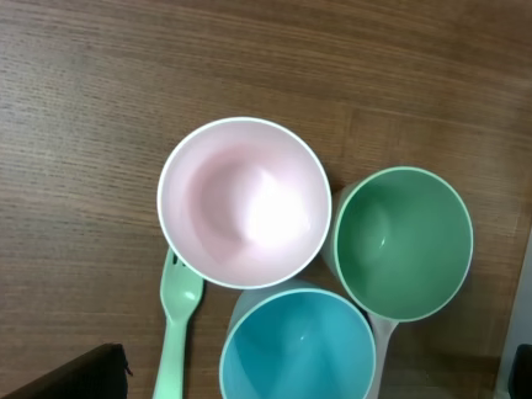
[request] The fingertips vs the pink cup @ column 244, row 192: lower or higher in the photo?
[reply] In the photo, the fingertips appear lower than the pink cup @ column 244, row 192.
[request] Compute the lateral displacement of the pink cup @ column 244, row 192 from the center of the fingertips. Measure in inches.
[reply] Around 1.9 in to the left.
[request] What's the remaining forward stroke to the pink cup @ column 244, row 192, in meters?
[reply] Roughly 0.166 m.
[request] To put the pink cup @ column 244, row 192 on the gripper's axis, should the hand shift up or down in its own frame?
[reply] You'd move down.
